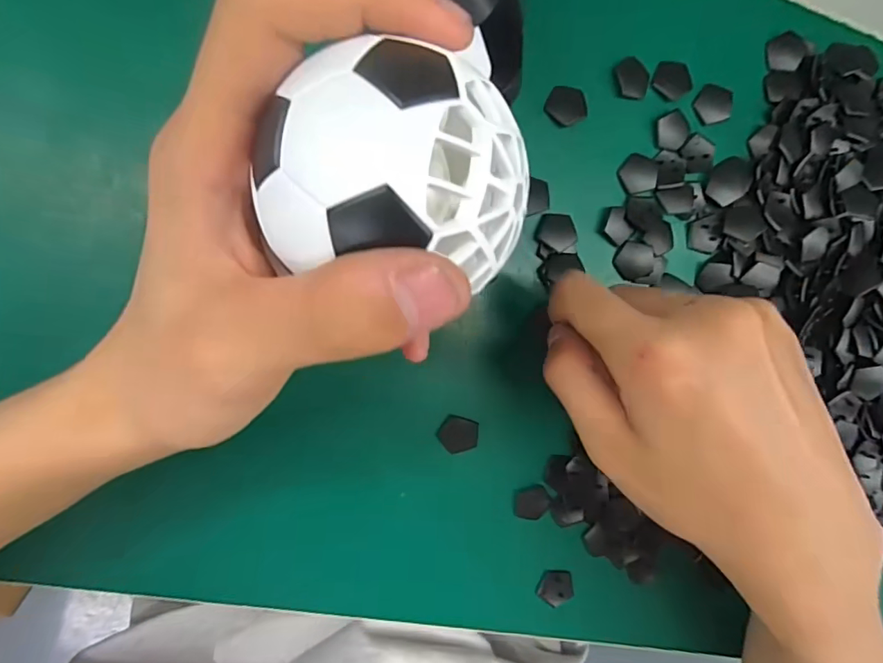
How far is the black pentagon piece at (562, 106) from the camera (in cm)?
22.9
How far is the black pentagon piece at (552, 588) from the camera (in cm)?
25.6
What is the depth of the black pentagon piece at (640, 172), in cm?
24.2
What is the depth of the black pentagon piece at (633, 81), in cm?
23.5
